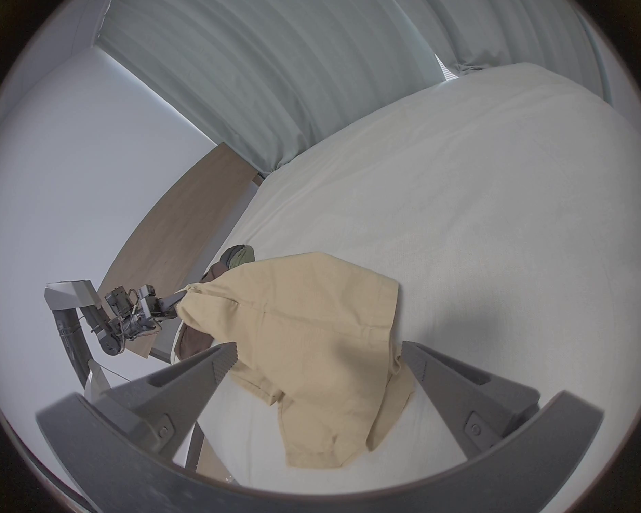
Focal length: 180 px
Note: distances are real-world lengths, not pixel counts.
**How far is point <255, 396> from point <466, 262>? Reply in plain English.**
The actual distance between point <255, 396> and point <466, 262> is close to 387 millimeters.

**how far point <441, 306> from point <283, 312>
Reply in plain English.**
The direct distance between point <441, 306> and point <283, 312> works out to 199 millimeters.

**Need depth of point <255, 396> from the camera. Reply in plain English.**
The scene depth at point <255, 396> is 256 millimeters.

**Who is nearer to the camera, point <441, 306> or point <283, 312>? Reply in plain English.**
Of point <441, 306> and point <283, 312>, the shallower in depth is point <441, 306>.

